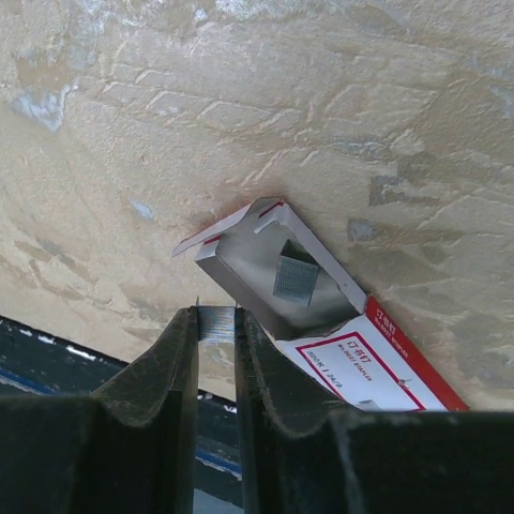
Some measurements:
- How far must the jaws travel forward to reach the level of the box at (265, 257) (meters)? Reply in plain English.
- Around 0.027m forward.
- Which way is the box at (265, 257), left or right of the gripper jaws? Reply in plain English.
- Pretty sure it's right.
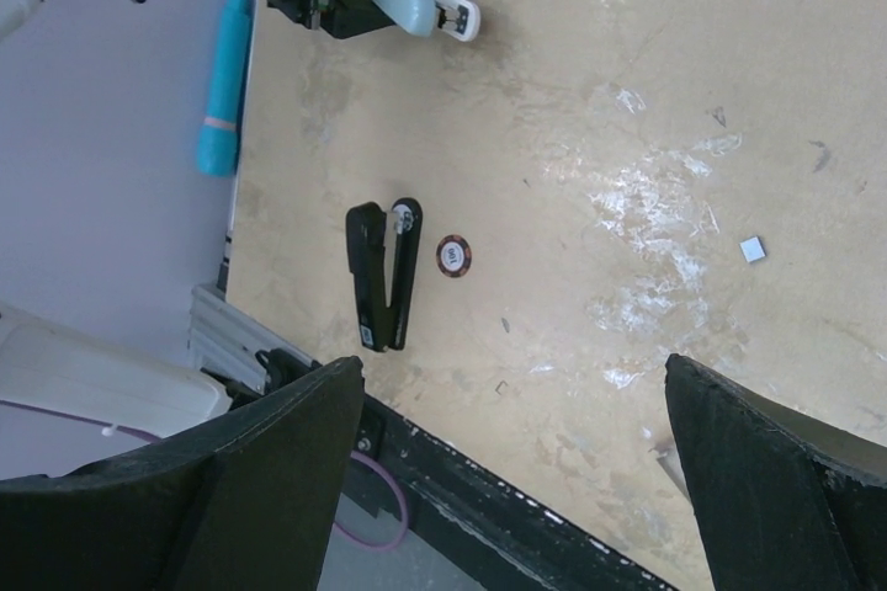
- How far must the jaws travel forward to reach the level of the black stapler at (383, 317) (meters)? Reply in plain English.
- Around 0.264m forward.
- Which way is the black stapler at (383, 317), left or right of the gripper jaws? Reply in plain English.
- Pretty sure it's left.
